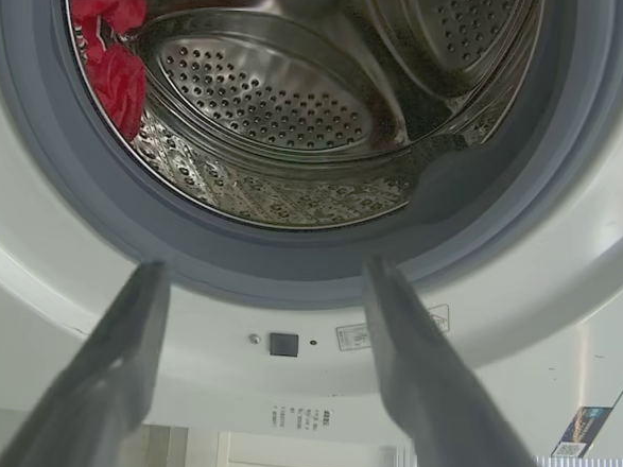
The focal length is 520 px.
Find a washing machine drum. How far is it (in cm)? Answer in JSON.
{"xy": [383, 44], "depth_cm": 63.5}
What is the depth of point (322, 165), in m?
0.743
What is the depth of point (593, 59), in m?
0.263
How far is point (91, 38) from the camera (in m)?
0.410
